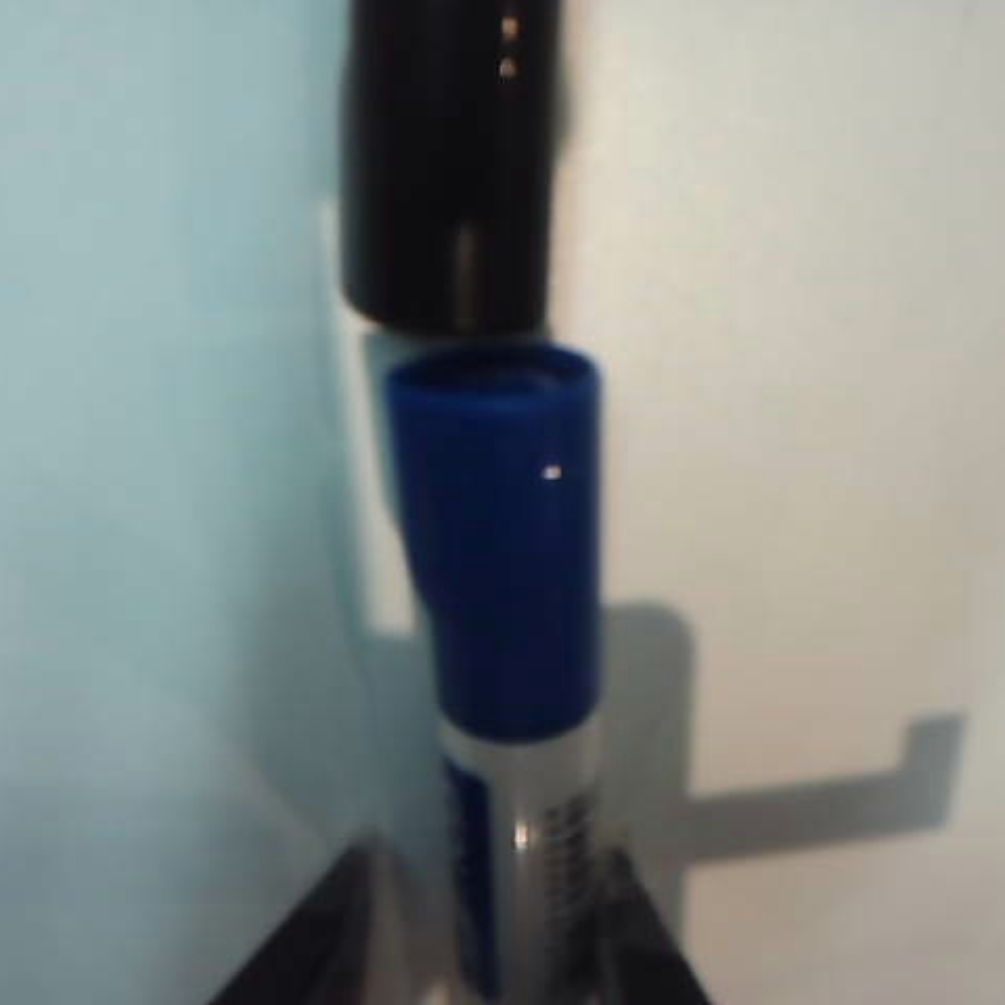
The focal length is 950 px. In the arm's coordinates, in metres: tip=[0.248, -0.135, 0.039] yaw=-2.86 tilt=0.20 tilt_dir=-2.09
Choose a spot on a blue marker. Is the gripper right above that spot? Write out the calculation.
Blue marker: at (493, 423)
Going straight down, the gripper lands at: (485, 885)
Gap right in the image ≈ 0.001 m
Gap up in the image ≈ 0.049 m
Image right, in the arm's axes = (cos(yaw), sin(yaw)) = (cos(-2.86), sin(-2.86)) = (-0.961, -0.278)
Image up, in the arm's axes = (-sin(yaw), cos(yaw)) = (0.278, -0.961)
Move = gap right × image right + gap up × image up = 0.001 × (-0.961, -0.278) + 0.049 × (0.278, -0.961) = (0.013, -0.047) m
New position = tip + move = (0.248, -0.135) + (0.013, -0.047) = (0.261, -0.182) m
Distance to move = √(0.013² + (-0.047)²) = 0.049 m
Lined up (within 0.02 m)? 0.049 ≥ 0.02, so no
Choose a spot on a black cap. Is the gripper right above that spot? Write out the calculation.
Black cap: at (451, 78)
Going straight down, the gripper lands at: (485, 885)
Gap right in the image ≈ -0.002 m
Gap up in the image ≈ 0.072 m
Image right, in the arm's axes = (cos(yaw), sin(yaw)) = (cos(-2.86), sin(-2.86)) = (-0.961, -0.278)
Image up, in the arm's axes = (-sin(yaw), cos(yaw)) = (0.278, -0.961)
Move = gap right × image right + gap up × image up = -0.002 × (-0.961, -0.278) + 0.072 × (0.278, -0.961) = (0.022, -0.069) m
New position = tip + move = (0.248, -0.135) + (0.022, -0.069) = (0.270, -0.204) m
Distance to move = √(0.022² + (-0.069)²) = 0.072 m
Lined up (within 0.02 m)? 0.072 ≥ 0.02, so no
